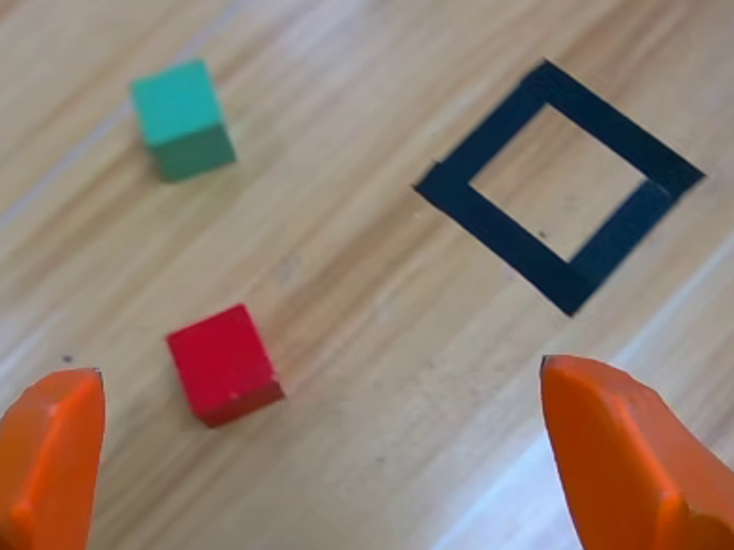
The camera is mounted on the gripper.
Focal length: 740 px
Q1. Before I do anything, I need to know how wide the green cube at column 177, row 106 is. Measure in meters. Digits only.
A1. 0.040

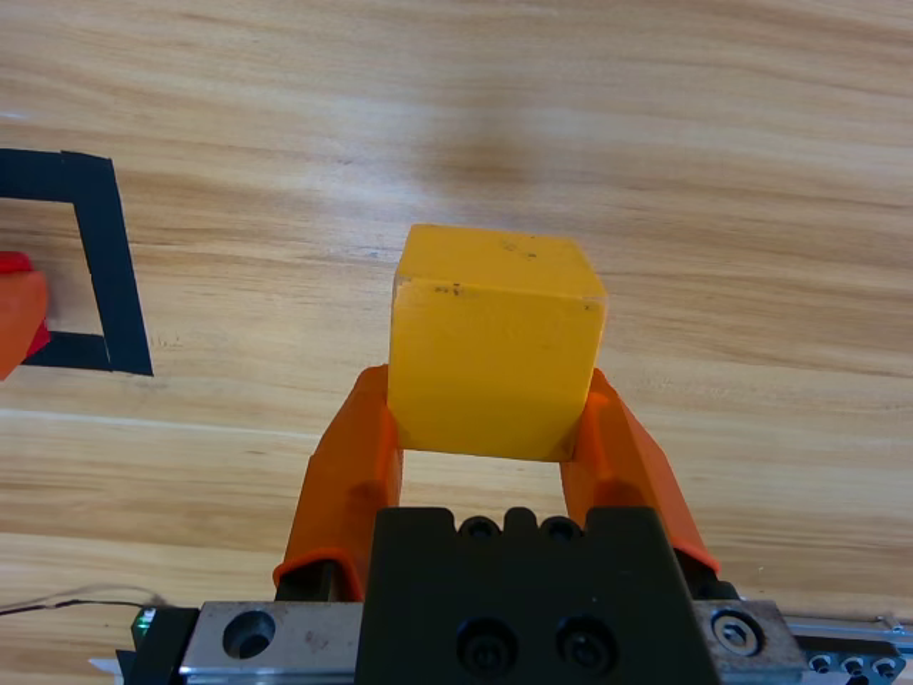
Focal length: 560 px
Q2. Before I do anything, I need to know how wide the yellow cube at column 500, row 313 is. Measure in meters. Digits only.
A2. 0.043

